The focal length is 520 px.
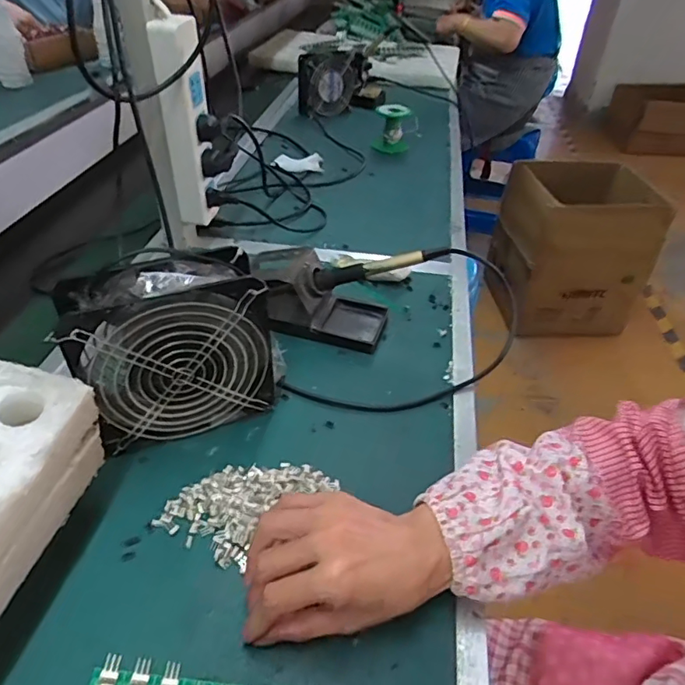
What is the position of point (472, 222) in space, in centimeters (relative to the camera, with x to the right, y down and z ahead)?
(53.9, -49.7, 216.2)

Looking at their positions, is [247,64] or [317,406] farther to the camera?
[247,64]

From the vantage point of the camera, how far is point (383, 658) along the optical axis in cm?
33.4

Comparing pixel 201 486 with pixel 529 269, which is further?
pixel 529 269

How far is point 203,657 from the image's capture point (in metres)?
0.329

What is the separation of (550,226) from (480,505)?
4.725 ft

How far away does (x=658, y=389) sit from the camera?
1889 mm

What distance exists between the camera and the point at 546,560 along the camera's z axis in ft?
1.121

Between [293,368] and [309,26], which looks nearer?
[293,368]

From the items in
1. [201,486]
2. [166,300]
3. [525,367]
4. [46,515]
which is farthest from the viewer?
[525,367]

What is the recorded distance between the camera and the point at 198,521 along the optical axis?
0.396 m

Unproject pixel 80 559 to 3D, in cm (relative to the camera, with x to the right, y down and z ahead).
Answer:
(-18.9, 15.6, 37.7)

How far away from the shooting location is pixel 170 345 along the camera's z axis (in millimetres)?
396

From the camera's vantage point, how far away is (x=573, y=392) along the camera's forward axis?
1.900 m

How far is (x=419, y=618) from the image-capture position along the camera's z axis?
0.346m

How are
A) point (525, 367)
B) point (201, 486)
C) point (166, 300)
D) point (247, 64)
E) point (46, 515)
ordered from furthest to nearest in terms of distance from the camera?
point (525, 367)
point (247, 64)
point (201, 486)
point (166, 300)
point (46, 515)

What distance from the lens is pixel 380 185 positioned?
36.25 inches

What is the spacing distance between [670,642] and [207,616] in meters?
0.430

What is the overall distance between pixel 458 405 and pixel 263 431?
7.57 inches

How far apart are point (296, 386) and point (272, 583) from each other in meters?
0.224

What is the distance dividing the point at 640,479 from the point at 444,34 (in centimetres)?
182.7

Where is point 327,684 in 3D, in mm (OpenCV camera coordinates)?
(-9, 212, 324)

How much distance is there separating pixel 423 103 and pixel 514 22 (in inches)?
26.63
